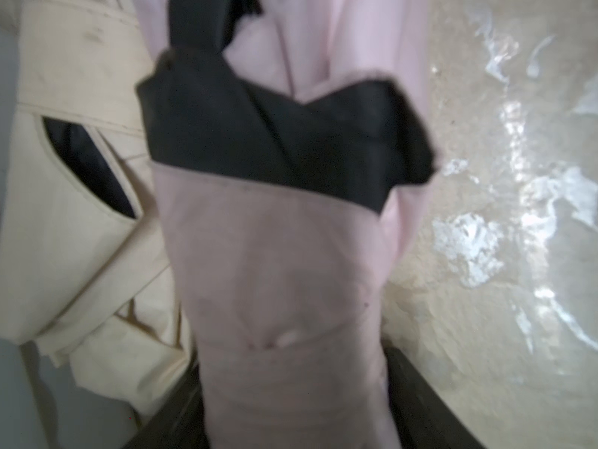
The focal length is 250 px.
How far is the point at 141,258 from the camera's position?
0.075m

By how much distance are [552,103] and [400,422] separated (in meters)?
0.098

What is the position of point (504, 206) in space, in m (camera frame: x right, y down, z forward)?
(0.067, -0.005, 0.079)

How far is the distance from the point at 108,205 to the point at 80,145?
0.017m

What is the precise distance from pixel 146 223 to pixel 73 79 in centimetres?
3.7

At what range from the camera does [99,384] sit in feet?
0.275

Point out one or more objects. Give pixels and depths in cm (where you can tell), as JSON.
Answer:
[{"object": "loose black band", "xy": [271, 128]}, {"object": "beige umbrella", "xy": [76, 233], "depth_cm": 6.6}, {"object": "pink umbrella", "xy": [283, 272]}]

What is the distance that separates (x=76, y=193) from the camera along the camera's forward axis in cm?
6.4

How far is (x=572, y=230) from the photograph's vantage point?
7.4 cm

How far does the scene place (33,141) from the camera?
67 mm

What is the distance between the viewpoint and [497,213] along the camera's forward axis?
80 mm

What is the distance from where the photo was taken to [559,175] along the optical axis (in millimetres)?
73

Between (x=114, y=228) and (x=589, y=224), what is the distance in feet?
0.444

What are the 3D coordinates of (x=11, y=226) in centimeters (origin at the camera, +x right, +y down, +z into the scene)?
(-7.8, 0.1, 7.1)

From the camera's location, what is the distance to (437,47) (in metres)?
0.078
